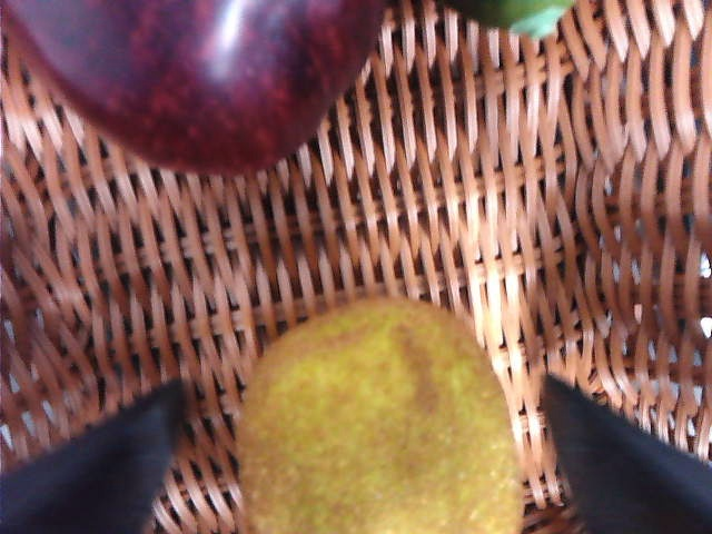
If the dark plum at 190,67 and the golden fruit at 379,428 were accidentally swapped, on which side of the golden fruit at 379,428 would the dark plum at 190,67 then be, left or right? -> right
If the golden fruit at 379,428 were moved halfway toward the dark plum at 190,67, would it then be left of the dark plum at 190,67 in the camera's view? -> no
